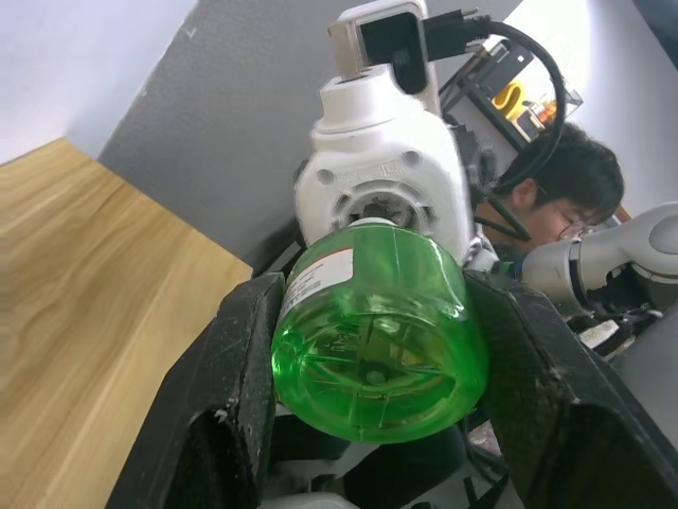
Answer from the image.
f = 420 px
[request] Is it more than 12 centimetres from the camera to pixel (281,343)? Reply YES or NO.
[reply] NO
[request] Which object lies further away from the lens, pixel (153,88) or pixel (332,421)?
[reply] pixel (153,88)
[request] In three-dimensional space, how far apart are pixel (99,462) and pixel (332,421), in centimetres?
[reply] around 28.1 centimetres
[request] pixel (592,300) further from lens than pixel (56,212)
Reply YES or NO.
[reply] NO
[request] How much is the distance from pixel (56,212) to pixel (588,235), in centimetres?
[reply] around 49.6 centimetres
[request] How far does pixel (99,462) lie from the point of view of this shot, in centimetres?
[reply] around 28.8 centimetres
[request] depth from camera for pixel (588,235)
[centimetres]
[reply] around 32.9 centimetres
